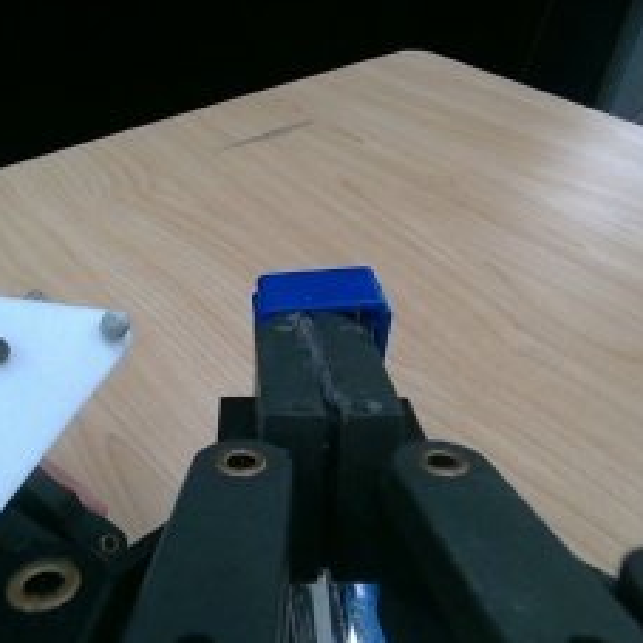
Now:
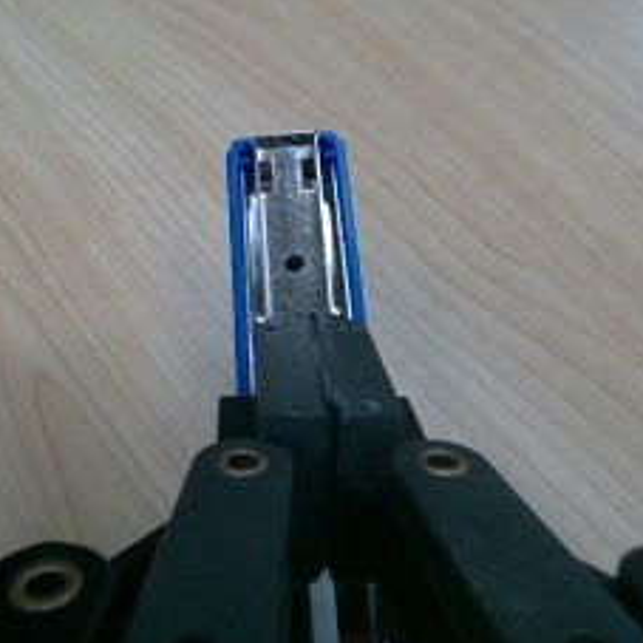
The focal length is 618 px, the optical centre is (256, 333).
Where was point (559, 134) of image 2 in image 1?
[431, 295]
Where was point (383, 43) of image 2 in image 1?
[321, 242]
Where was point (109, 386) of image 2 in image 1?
[156, 442]
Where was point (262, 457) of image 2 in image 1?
on the gripper
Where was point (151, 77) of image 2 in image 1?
[170, 260]
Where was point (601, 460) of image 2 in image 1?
hidden
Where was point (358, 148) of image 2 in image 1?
hidden
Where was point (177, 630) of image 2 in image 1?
on the gripper
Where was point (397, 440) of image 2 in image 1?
on the gripper
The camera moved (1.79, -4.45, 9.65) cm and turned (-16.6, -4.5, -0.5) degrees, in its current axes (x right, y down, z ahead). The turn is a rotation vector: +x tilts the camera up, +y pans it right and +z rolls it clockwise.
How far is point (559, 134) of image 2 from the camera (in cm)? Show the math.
In image 1: (431, 295)
Lens distortion: small
Corrected for the turn = (431, 295) rotated by (16.6, 4.5, 0.5) degrees = (499, 105)
Parallax in x = 499 − 559 = -60 px
Pixels from centre = 499 − 256 = 243 px
Depth = (focal length × move right − pixels from centre × move ahead) ÷ parallax = (618 × 1.79 − 243 × 9.65) ÷ (-60) = (1106.22 − 2344.95) ÷ (-60) = -1238.73 ÷ (-60) = 20.6 cm
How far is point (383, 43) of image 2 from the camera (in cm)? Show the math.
In image 1: (321, 242)
Lens distortion: small
Corrected for the turn = (321, 242) rotated by (16.6, 4.5, 0.5) degrees = (381, 43)
Parallax in x = 381 − 383 = -2 px, too small to triangulate
Depth by eye ≈ 23.1 cm
